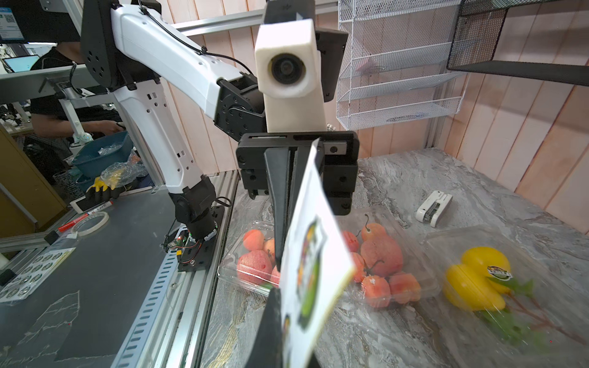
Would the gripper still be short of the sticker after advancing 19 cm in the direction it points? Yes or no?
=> no
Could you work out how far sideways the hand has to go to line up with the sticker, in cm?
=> right 29.9 cm
